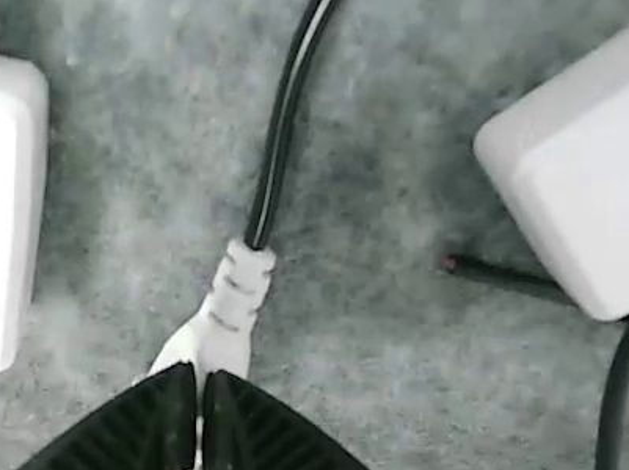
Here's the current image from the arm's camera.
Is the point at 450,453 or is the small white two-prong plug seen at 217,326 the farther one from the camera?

The point at 450,453 is the farther one.

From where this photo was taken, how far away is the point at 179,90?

That's 4.4 inches.

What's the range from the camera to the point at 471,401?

The depth is 5.6 inches.

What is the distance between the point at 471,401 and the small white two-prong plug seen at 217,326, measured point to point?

Around 2.1 inches.

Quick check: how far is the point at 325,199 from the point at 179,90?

Roughly 1.2 inches in a straight line.

